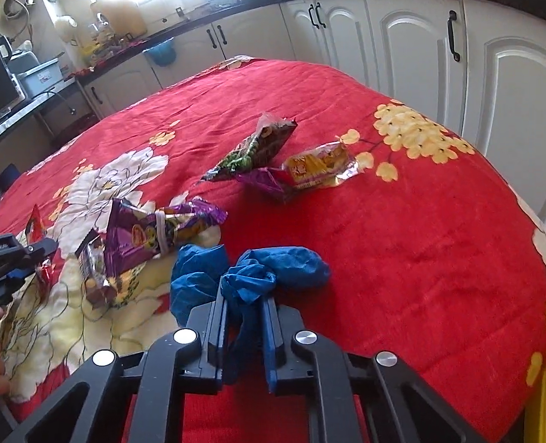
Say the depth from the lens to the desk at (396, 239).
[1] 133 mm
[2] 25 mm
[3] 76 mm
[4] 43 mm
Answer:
1
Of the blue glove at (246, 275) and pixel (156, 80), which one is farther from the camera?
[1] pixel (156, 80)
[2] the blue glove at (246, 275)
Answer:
1
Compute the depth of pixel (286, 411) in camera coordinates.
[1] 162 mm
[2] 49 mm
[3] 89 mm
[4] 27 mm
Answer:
3
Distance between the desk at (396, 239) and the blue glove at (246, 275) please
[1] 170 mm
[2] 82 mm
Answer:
2
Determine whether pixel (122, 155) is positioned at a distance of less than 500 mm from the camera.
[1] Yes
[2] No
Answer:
1
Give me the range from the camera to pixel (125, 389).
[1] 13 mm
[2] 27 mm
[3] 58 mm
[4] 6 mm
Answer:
3
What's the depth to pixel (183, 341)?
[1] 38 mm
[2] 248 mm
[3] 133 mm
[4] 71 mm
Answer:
4
